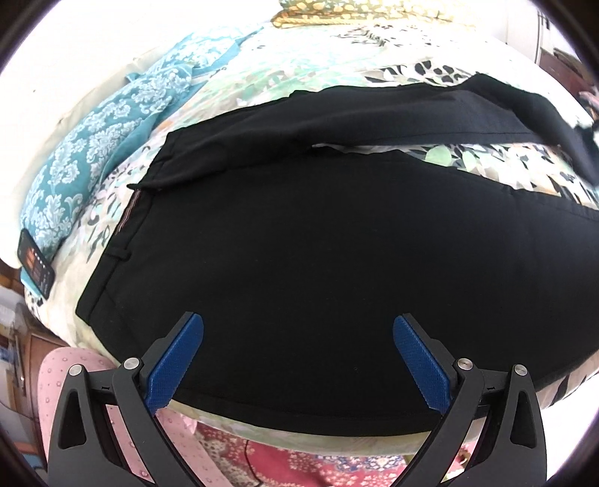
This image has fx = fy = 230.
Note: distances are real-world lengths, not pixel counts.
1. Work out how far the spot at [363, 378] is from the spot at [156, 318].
Roughly 17.5 cm
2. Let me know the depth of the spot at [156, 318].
Roughly 17.3 cm
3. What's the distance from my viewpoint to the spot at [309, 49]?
Roughly 49.5 cm
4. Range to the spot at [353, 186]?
Roughly 19.8 cm
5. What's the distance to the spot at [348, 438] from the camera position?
Roughly 11.4 cm
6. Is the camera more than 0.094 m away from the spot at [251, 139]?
Yes
